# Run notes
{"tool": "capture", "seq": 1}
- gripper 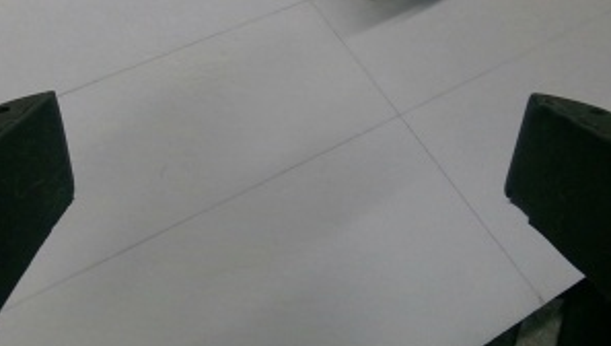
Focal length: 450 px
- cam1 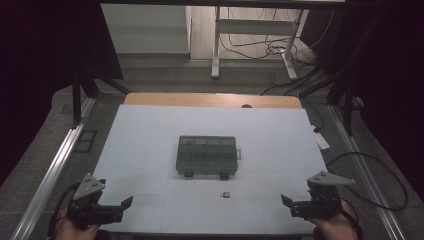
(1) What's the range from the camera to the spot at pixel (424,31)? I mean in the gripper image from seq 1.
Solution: 10.5 inches
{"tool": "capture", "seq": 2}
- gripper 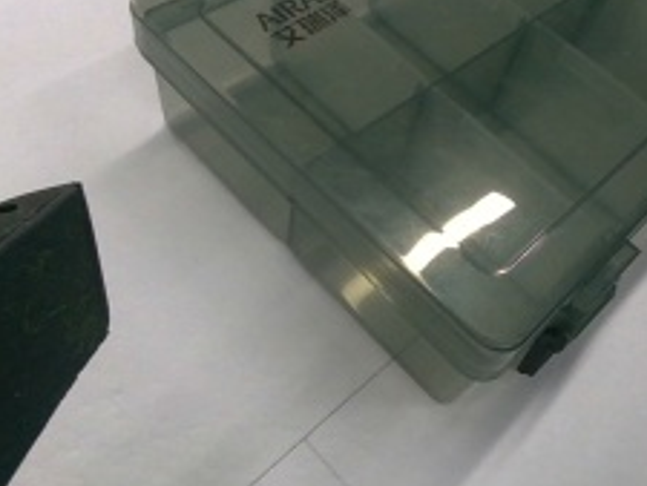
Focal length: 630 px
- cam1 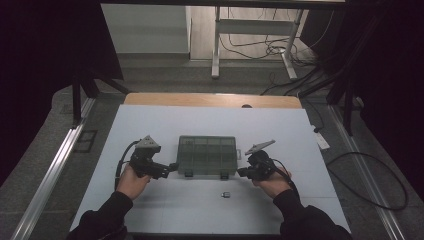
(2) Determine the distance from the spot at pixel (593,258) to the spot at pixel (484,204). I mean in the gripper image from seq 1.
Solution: 5.9 inches
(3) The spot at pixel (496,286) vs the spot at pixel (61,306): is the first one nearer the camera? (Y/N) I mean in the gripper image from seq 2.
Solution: N
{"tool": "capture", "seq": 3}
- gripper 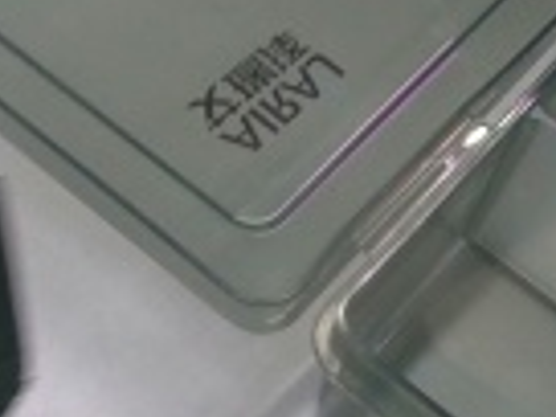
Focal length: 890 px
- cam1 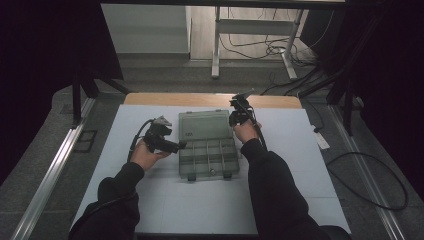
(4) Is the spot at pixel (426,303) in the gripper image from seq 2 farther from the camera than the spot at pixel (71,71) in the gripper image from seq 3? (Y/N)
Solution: N
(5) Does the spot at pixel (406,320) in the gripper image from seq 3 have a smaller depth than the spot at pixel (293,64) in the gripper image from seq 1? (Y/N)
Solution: Y
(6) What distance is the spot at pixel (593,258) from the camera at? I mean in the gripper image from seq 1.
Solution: 3.2 inches
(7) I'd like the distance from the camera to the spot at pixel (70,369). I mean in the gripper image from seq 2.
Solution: 3.3 inches
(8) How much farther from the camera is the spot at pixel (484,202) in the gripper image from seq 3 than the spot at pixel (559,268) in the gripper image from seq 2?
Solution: 0.9 inches
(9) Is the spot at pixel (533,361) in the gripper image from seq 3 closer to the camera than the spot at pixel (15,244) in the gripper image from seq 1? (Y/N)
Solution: N
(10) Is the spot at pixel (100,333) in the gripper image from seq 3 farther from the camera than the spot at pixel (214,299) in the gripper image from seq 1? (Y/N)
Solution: N
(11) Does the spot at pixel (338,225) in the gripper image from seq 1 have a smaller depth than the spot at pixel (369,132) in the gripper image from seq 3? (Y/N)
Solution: N
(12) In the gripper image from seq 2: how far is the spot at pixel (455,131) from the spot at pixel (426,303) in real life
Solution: 2.0 inches
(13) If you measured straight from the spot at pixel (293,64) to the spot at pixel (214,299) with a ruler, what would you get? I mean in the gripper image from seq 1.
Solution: 5.2 inches
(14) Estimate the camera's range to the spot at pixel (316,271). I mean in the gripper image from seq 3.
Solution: 6.6 inches
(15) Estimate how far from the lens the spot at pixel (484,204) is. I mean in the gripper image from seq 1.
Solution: 8.9 inches
